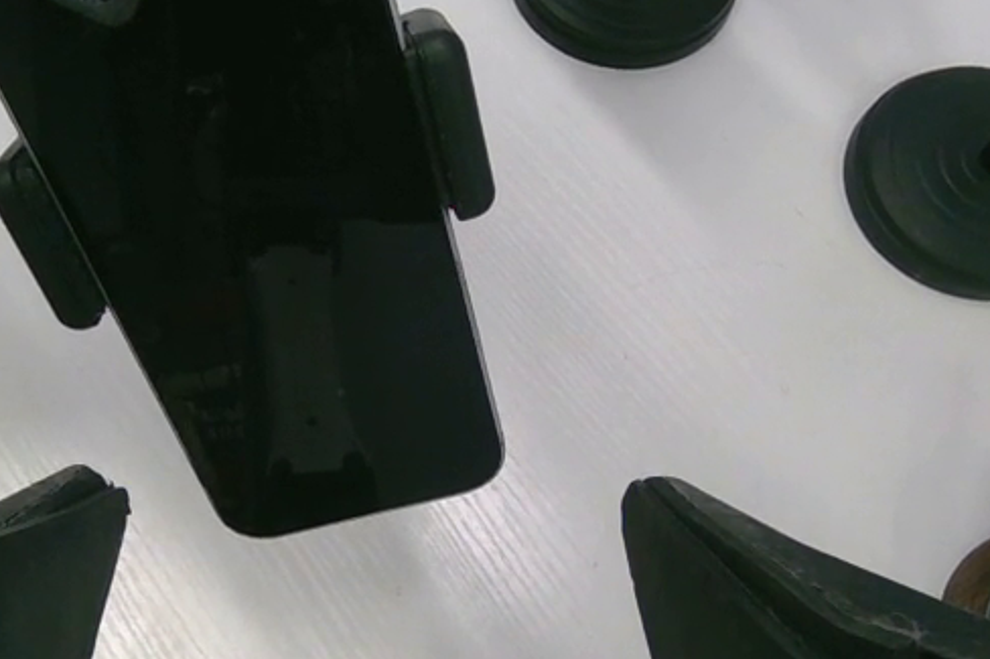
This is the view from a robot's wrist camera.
[request] Which thirds line would the black base plate near (980, 232) have to cross the centre of the frame to reach: left or right?
Options: left | right
[reply] left
[request] If the image is split into two equal columns numbered 0 and 1 from the right, which holds the black base plate near (980, 232), column 1 or column 0?
Options: column 0 | column 1
[reply] column 0
